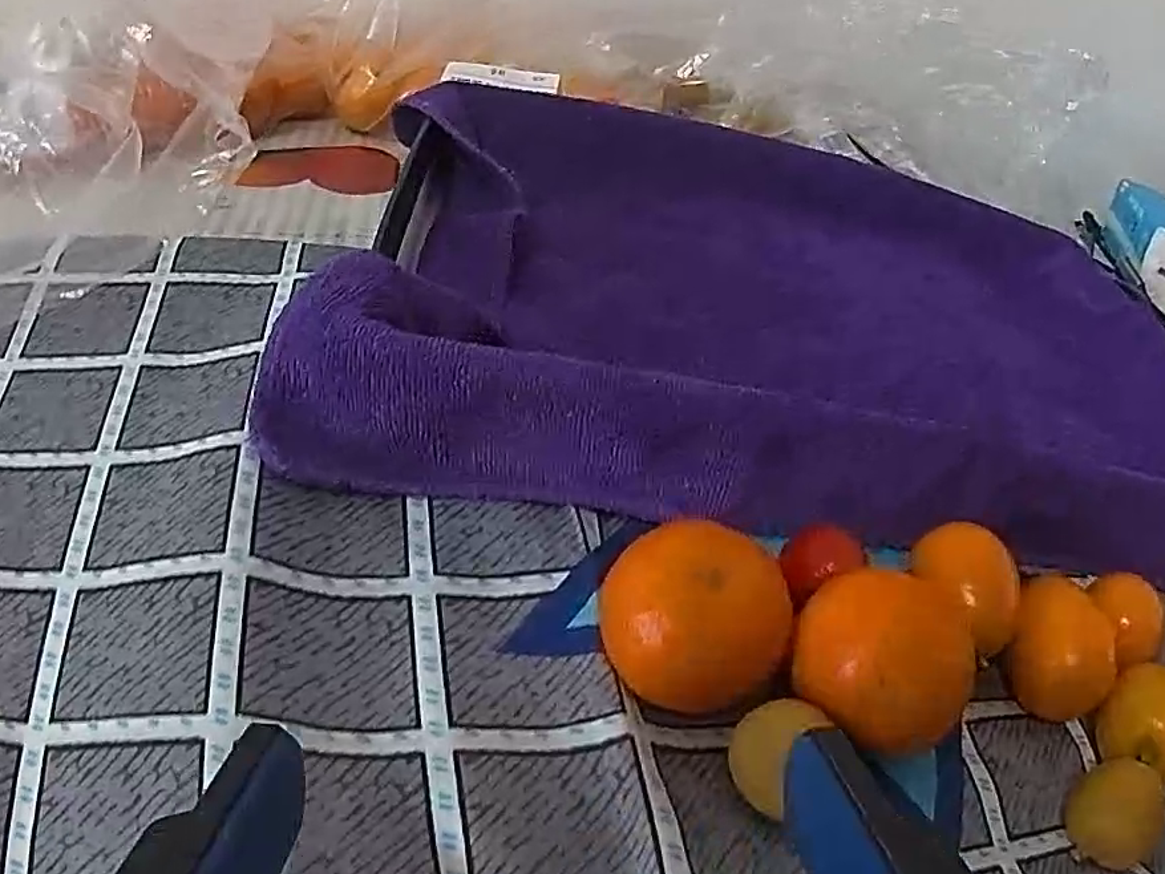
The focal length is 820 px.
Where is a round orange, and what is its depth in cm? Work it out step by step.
Position in the image: (694, 601)
Endpoints: (599, 616), (792, 616)
Apparent size = 792 - 599 = 193 px
Actual size ~ 3.9 cm
Depth = focal length * actual size / apparent size = 820 * 3.9 / 193 = 16.6 cm
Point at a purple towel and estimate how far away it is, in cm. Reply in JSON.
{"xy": [642, 312], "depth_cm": 26.3}
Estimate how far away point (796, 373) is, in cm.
25.6
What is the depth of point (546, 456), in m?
0.19
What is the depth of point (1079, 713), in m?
0.17
